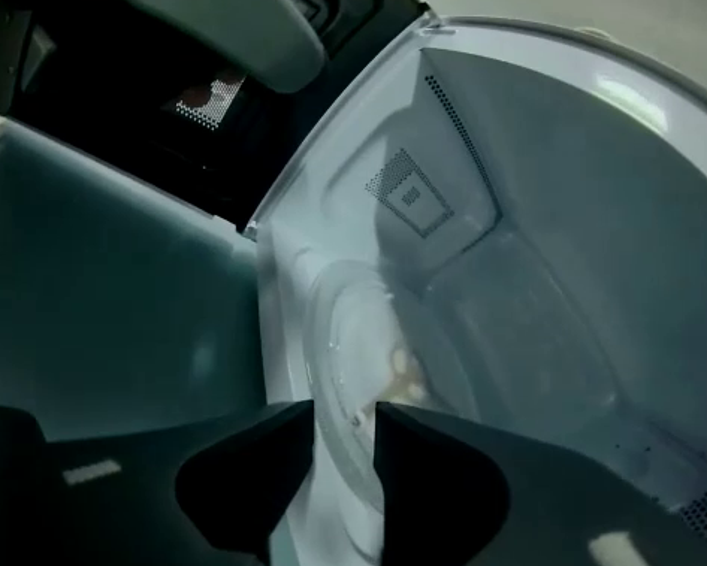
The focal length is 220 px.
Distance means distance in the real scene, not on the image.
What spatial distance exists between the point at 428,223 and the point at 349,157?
15.9 cm

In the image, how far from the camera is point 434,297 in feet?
1.16

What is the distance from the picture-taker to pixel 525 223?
24.4cm

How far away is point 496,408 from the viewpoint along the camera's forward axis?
0.25 metres

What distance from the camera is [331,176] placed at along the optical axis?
189mm

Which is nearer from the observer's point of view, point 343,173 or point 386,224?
point 343,173

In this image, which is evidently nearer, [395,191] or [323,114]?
[323,114]

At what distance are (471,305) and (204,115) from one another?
14.65 inches

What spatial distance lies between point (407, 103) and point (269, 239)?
156mm

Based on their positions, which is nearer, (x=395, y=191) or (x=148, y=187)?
(x=148, y=187)

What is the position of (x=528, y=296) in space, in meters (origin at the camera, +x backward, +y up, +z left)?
(-0.259, -0.015, -0.231)

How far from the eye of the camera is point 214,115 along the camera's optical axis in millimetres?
132

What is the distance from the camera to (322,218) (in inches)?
8.75

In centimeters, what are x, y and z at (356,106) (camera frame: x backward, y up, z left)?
(-14.0, 12.6, -0.3)

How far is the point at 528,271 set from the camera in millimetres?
265

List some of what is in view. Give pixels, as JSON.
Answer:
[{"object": "glass turntable plate", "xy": [369, 351]}]

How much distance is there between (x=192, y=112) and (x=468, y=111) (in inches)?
8.34

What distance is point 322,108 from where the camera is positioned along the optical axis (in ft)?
0.47
